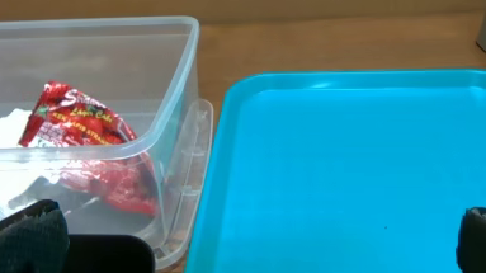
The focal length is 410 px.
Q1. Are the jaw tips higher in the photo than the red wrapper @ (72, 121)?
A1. no

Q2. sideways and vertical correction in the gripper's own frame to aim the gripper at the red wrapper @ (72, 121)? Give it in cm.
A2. left 14.6 centimetres / down 9.7 centimetres

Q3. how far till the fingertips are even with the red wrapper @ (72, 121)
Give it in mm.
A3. 196 millimetres

